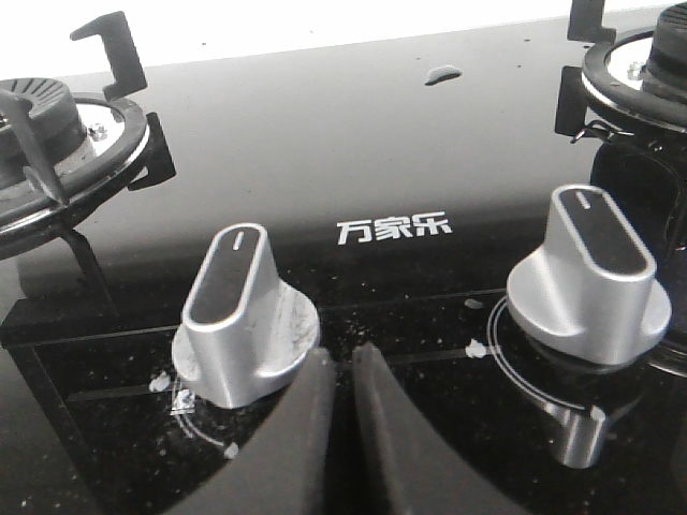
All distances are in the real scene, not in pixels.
distance from the spot at pixel (441,471) to the spot at pixel (576,318) is roughly 3.7 inches
In this image, the depth of the spot at pixel (566,391) is roughly 5.9 inches.
The image puts the spot at pixel (280,435) at a depth of 2.7 inches.
Measured point to point, the spot at pixel (60,347) and the spot at pixel (280,285) are 3.4 inches apart.
Judging by eye, the spot at pixel (441,471) is 2.4 inches from the camera.
Going straight from the spot at pixel (566,391) to the spot at pixel (280,435) covers 4.2 inches.
The image puts the spot at pixel (576,318) at a depth of 5.5 inches.
